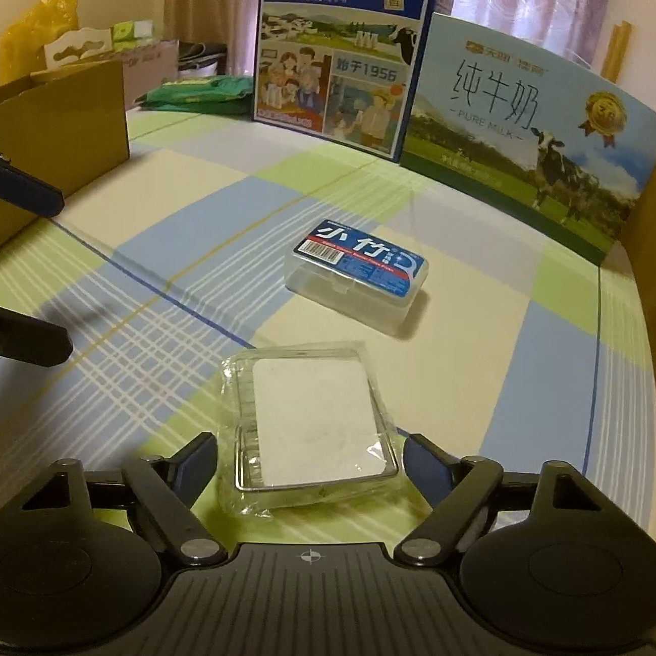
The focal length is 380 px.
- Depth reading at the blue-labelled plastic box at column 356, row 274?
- approximately 8.7 in
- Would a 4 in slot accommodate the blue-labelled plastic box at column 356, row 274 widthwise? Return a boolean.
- true
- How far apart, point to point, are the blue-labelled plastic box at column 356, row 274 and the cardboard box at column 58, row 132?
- approximately 12.6 in
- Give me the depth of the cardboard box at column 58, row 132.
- approximately 10.2 in
